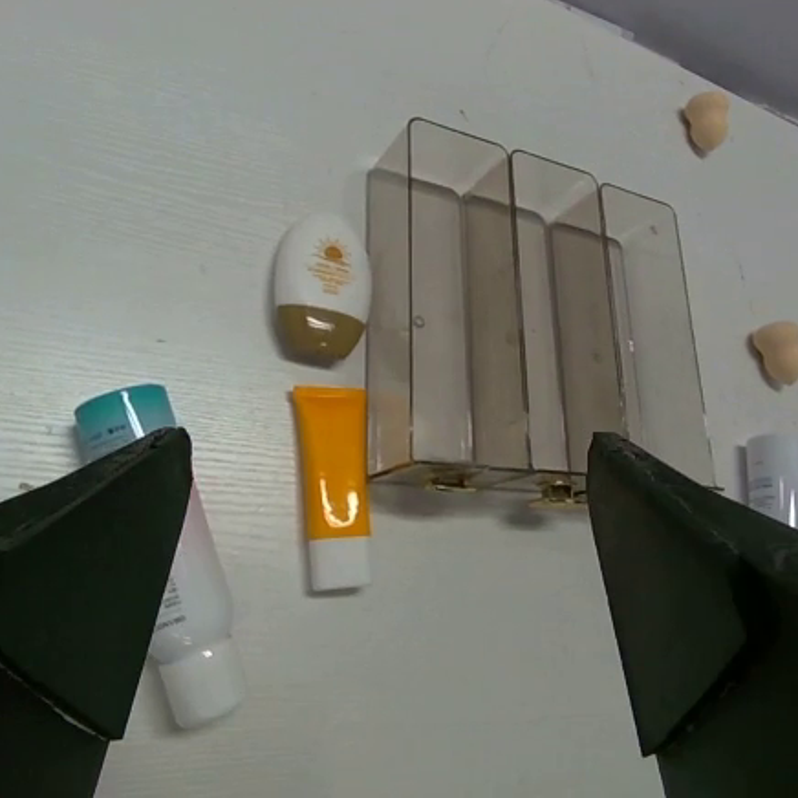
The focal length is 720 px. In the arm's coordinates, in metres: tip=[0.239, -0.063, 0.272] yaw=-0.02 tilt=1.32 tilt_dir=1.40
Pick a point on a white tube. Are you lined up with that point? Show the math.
White tube: pixel (194, 650)
Spot straight below the gripper: (144, 569)
Offset right in the image ≈ 0.021 m
Offset up in the image ≈ -0.038 m
Image right, in the arm's axes = (cos(yaw), sin(yaw)) = (cos(-0.02), sin(-0.02)) = (1.000, -0.020)
Image up, in the arm's axes = (-sin(yaw), cos(yaw)) = (0.020, 1.000)
Move = offset right × image right + offset up × image up = 0.021 × (1.000, -0.020) + (-0.038) × (0.020, 1.000) = (0.020, -0.038) m
Target = tip + move = (0.239, -0.063) + (0.020, -0.038) = (0.259, -0.101) m
Distance to move = √(0.020² + (-0.038)²) = 0.043 m
Lined up (within 0.02 m)? 0.043 ≥ 0.02, so no
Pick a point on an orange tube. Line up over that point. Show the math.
Orange tube: pixel (334, 414)
Spot straight below the gripper: (144, 569)
Offset right in the image ≈ 0.091 m
Offset up in the image ≈ 0.093 m
Image right, in the arm's axes = (cos(yaw), sin(yaw)) = (cos(-0.02), sin(-0.02)) = (1.000, -0.020)
Image up, in the arm's axes = (-sin(yaw), cos(yaw)) = (0.020, 1.000)
Move = offset right × image right + offset up × image up = 0.091 × (1.000, -0.020) + 0.093 × (0.020, 1.000) = (0.093, 0.091) m
Target = tip + move = (0.239, -0.063) + (0.093, 0.091) = (0.332, 0.028) m
Distance to move = √(0.093² + 0.091²) = 0.130 m
Lined up already (within 0.02 m)? 0.130 ≥ 0.02, so no
